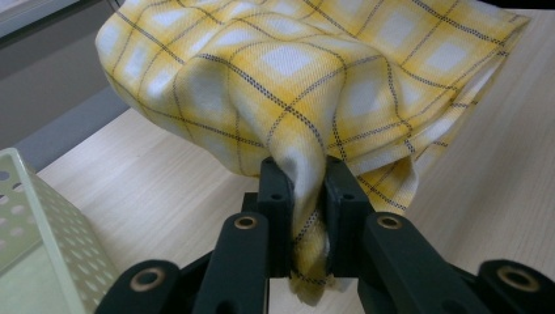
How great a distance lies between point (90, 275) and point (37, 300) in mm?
110

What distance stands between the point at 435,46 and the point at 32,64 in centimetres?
154.1

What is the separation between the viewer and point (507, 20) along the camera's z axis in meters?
0.12

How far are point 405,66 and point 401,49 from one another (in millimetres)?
12

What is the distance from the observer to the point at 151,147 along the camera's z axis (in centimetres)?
32.8

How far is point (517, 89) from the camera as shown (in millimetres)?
245

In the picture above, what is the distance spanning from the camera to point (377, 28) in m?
0.14

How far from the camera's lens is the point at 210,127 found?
11.6 cm

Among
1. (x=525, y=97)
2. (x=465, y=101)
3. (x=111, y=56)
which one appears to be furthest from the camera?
(x=525, y=97)

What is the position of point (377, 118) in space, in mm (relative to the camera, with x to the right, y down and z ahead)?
(38, -15, 106)

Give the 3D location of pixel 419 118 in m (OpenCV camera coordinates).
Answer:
(0.054, -0.015, 0.107)

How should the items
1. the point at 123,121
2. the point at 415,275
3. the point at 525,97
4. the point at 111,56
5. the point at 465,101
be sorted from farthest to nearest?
the point at 123,121, the point at 525,97, the point at 111,56, the point at 465,101, the point at 415,275

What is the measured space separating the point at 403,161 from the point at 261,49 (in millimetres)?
75

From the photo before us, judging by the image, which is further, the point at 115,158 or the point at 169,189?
the point at 115,158

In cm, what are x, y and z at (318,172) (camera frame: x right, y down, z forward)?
(1.2, 0.4, 8.6)

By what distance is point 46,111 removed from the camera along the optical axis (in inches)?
49.96

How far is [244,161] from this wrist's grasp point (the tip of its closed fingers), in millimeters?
26

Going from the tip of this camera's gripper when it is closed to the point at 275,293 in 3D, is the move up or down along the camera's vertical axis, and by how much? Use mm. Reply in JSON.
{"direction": "down", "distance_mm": 80}

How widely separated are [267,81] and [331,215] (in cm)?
4.4

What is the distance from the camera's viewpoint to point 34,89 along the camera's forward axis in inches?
47.49

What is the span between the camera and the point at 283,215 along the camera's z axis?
7.7cm

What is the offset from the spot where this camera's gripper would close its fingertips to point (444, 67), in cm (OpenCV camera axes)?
(6.0, -4.5, 0.5)

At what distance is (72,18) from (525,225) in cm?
159.7

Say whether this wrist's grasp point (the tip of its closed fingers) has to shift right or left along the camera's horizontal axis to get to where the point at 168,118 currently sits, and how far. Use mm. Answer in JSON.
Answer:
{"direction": "left", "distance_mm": 58}

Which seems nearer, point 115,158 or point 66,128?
point 115,158

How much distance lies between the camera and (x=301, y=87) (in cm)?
8.4

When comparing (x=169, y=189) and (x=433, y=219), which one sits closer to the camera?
(x=433, y=219)
